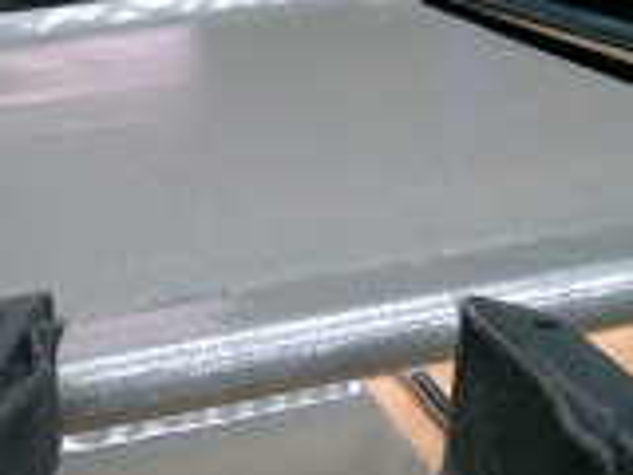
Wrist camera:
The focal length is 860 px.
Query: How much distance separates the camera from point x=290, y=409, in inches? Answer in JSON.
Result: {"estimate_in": 16.8}
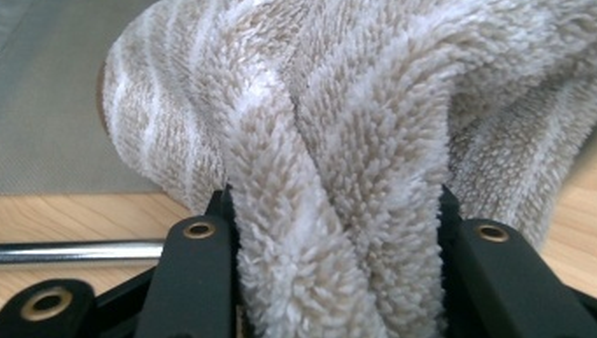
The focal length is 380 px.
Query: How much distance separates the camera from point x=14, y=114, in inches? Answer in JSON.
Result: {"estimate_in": 7.2}
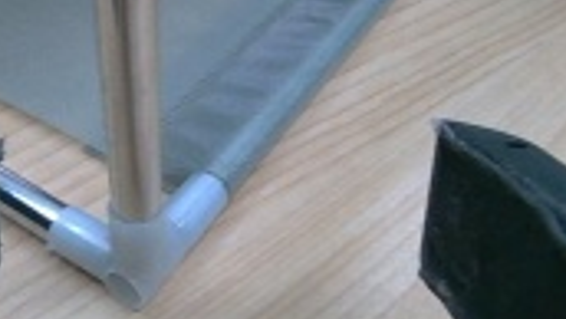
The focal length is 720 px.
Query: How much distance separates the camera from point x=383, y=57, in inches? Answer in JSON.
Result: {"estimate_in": 8.9}
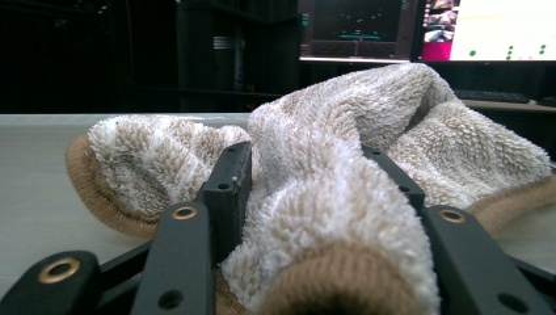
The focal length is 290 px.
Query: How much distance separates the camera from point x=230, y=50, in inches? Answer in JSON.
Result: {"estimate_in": 76.3}
